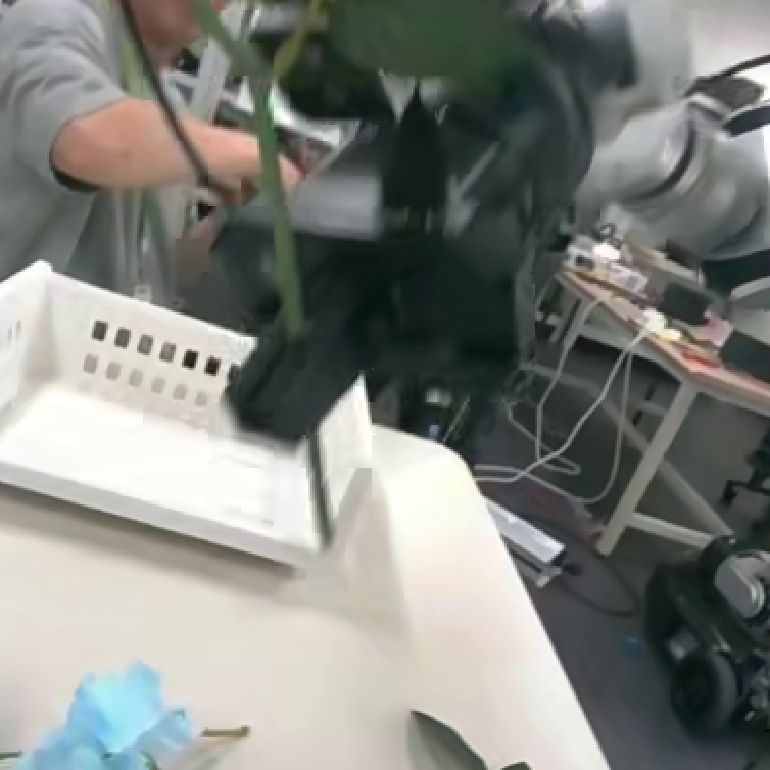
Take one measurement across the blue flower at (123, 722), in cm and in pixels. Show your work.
Real size ≈ 4.1 cm
Edge pixels: (98, 747), (160, 687)
Size in the image = √((160 − 98)² + (747 − 687)²) = 86 px
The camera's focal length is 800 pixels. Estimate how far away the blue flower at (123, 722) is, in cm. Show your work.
Depth = focal length × real size ÷ size in the image = 800 × 4.1 ÷ 86 = 38.1 cm
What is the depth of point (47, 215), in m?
1.064
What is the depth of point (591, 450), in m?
3.634
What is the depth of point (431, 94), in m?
0.288
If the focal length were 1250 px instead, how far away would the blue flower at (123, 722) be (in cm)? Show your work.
Depth = focal length × real size ÷ size in the image = 1250 × 4.1 ÷ 86 = 59.6 cm
